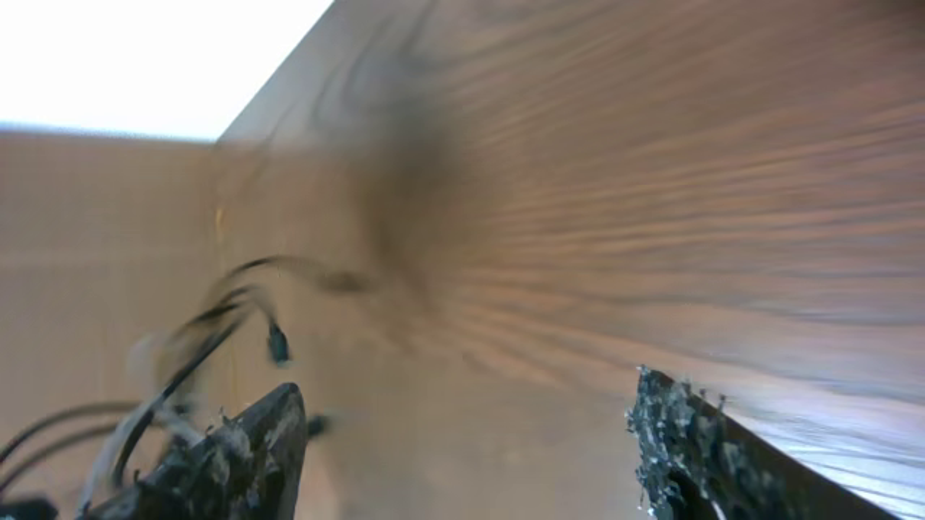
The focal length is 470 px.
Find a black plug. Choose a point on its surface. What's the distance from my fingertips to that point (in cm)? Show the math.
Where the fingertips would meet: at (457, 430), depth ≈ 9.5 cm
Black plug: at (278, 344), depth ≈ 70.0 cm
Ahead = object depth - fingertip depth = 70.0 - 9.5 = 60.5 cm
Right of the fingertips ≈ -26.9 cm
Down from the fingertips ≈ 9.5 cm
Total distance = sqrt(ahead^2 + right^2 + down^2) = sqrt(60.5^2 + (-26.9)^2 + 9.5^2) = 66.9 cm
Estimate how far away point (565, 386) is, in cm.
27.2
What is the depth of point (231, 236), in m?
0.881
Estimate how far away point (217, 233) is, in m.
0.937
